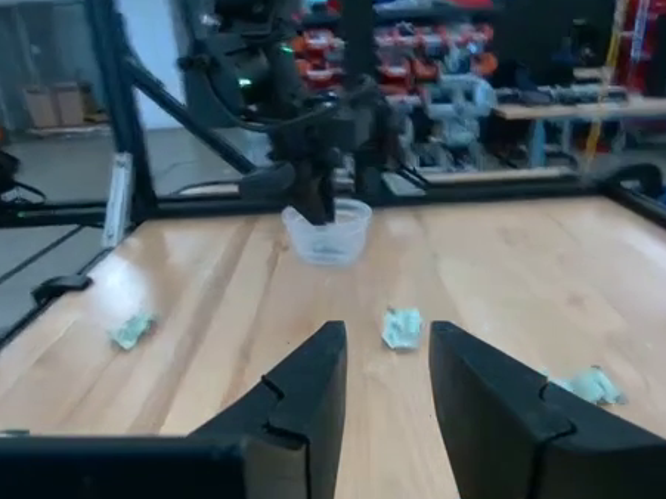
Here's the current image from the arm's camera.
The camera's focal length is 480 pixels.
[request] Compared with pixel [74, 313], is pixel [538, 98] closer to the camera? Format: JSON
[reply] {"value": false}
